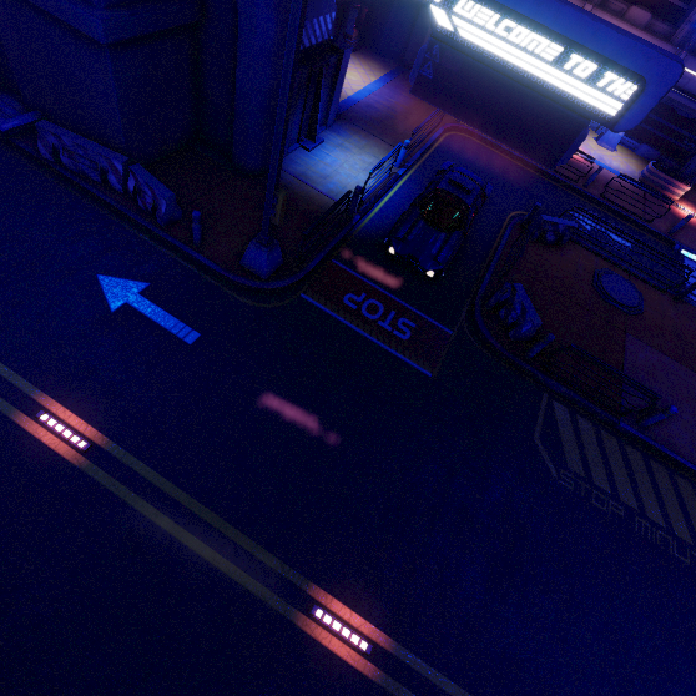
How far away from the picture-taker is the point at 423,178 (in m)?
15.7

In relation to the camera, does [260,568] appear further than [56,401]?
No

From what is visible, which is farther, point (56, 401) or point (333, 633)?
point (56, 401)

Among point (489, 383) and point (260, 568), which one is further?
point (489, 383)

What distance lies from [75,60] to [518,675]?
16.2 meters

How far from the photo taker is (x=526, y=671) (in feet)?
25.0

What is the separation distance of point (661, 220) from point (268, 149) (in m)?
18.7

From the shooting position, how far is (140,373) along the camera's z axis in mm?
8500

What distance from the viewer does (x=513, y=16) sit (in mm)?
4973

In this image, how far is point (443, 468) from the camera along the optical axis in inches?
367

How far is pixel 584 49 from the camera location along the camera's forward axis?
192 inches

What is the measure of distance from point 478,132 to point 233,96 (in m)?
12.6

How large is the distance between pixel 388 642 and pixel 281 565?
7.51 feet

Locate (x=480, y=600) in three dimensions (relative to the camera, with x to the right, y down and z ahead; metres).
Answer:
(2.58, 4.91, 8.05)

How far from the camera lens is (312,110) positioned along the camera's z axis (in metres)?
13.6

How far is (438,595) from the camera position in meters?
7.88

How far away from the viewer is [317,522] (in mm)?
7955

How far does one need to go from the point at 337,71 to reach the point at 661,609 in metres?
17.6

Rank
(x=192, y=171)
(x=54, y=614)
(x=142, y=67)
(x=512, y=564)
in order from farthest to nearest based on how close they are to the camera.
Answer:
1. (x=192, y=171)
2. (x=142, y=67)
3. (x=512, y=564)
4. (x=54, y=614)

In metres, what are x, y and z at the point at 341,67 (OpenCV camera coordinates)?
(-0.26, -9.86, 13.64)

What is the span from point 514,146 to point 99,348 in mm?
8845

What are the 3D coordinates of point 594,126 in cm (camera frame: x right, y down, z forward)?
(1435, -1298, 2311)

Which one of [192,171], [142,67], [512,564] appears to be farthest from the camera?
[192,171]
